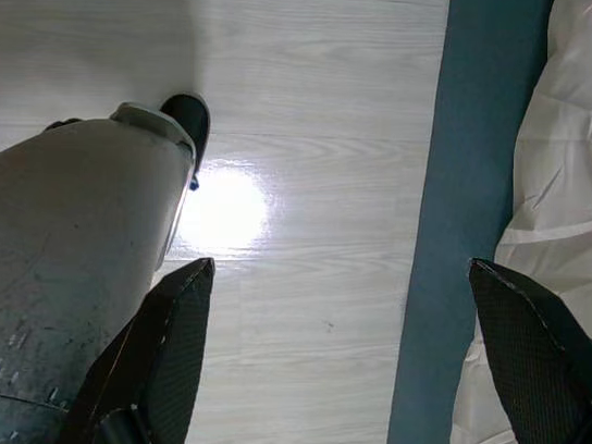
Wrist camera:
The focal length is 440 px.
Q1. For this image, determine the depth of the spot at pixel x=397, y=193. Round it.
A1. Looks like 66cm.

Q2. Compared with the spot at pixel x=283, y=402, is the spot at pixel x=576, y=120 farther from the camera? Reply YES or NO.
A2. NO

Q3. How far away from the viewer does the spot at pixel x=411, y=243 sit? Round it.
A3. It's about 70cm away.

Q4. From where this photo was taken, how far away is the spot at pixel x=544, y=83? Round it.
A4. About 41cm.

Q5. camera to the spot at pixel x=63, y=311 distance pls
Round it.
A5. I'd say 9cm.

